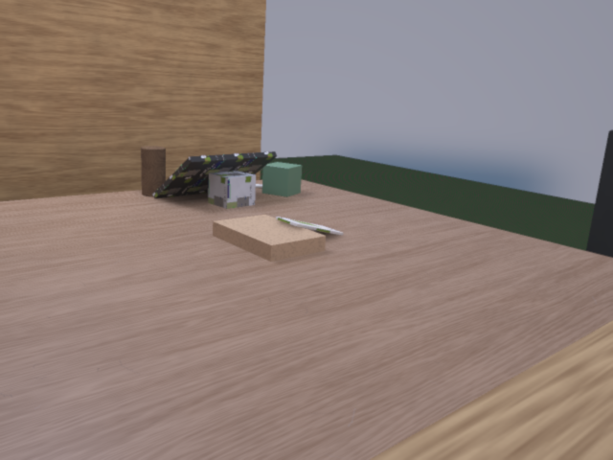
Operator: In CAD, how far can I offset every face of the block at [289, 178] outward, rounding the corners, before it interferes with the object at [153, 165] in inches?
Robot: 6.7
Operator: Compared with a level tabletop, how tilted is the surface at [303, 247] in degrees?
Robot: 90
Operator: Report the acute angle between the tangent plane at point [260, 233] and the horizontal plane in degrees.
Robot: 0
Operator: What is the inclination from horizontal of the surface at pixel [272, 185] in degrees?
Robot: 90
